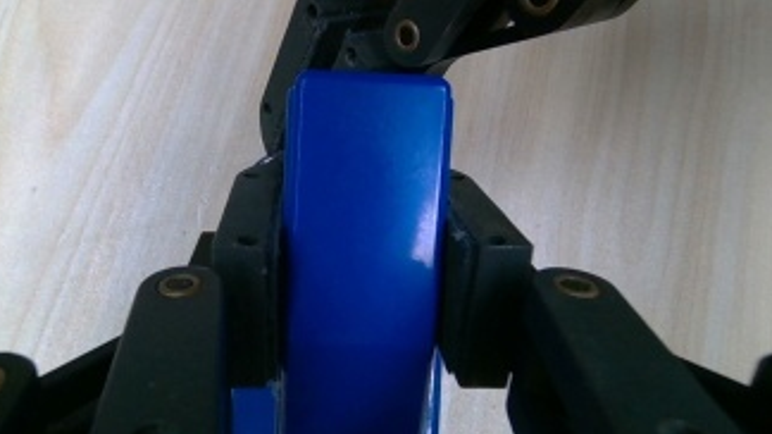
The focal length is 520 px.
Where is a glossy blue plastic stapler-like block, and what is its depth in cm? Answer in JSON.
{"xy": [365, 268], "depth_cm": 7.3}
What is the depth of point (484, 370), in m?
0.078
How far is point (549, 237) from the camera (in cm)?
15.3
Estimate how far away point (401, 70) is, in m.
0.089
